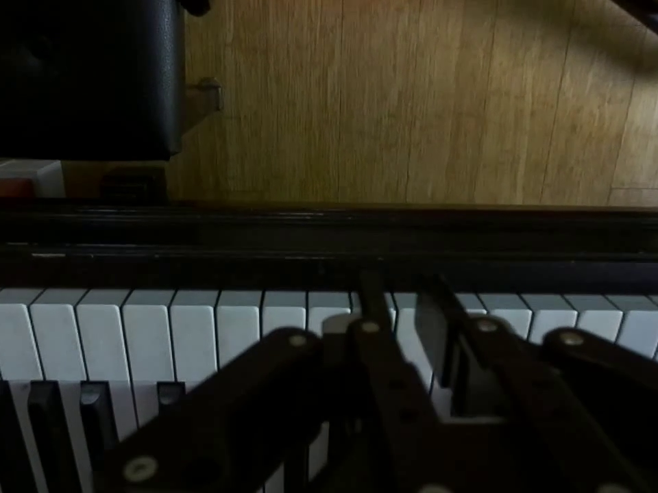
<question>Could you tell me how far apart point (x=606, y=198) and point (x=163, y=389) really are? Use cm. Just the number.</question>
<answer>101</answer>
<question>Tell me how far it is between point (x=103, y=327) and point (x=203, y=280). Use cm. Just the number.</question>
<answer>6</answer>
<question>distance camera point (x=606, y=198)
Use cm. Just the number.</question>
<answer>103</answer>
<question>Q: distance between point (x=489, y=388) and point (x=406, y=187)? Use cm. Just the number.</question>
<answer>91</answer>
<question>Which of these is closer to the viewer: point (x=203, y=280) or point (x=406, y=187)?</question>
<answer>point (x=203, y=280)</answer>
<question>What's the depth to point (x=163, y=389)? Use cm. Just the number.</question>
<answer>27</answer>
<question>Point (x=103, y=327) nearer to the lens than point (x=516, y=354)? Write 1 for yes and 0 for no.</question>
<answer>0</answer>
